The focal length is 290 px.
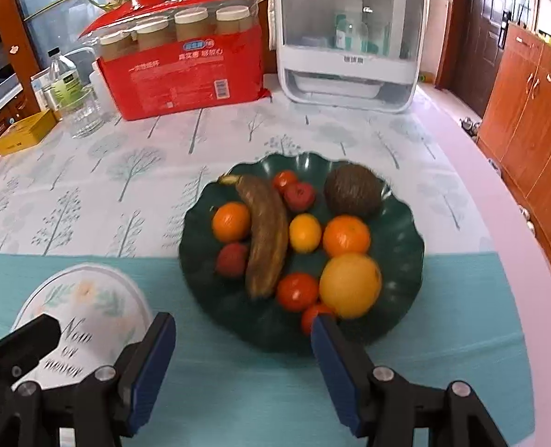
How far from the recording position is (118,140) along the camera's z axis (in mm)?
441

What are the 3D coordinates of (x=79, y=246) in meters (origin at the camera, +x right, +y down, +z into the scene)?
(-0.241, 0.025, 0.289)

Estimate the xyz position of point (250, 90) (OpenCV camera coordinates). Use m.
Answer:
(-0.041, -0.245, 0.480)

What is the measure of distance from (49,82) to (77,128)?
0.719 feet

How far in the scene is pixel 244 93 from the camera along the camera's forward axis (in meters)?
0.48

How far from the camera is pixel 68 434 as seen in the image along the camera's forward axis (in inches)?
5.89

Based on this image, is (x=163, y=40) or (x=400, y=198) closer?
(x=400, y=198)

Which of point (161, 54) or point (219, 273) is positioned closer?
point (219, 273)

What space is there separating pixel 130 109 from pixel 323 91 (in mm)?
361

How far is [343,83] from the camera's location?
450 mm

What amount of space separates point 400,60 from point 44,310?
0.62m

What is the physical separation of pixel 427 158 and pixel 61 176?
1.992 ft

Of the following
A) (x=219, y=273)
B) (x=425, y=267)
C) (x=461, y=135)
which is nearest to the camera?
(x=219, y=273)

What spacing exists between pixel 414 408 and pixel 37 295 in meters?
0.37

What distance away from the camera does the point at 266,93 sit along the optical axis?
1.682 feet

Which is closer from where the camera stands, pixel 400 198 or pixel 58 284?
pixel 58 284

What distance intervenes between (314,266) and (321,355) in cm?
16.6

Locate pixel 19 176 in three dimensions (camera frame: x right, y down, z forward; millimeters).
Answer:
(-521, -113, 403)

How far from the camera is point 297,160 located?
1.120 feet

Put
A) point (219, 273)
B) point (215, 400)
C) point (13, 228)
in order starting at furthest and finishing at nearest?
1. point (13, 228)
2. point (219, 273)
3. point (215, 400)

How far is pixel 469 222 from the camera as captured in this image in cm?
31.1

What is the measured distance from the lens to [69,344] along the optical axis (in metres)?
0.21

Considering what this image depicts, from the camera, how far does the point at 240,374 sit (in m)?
0.21
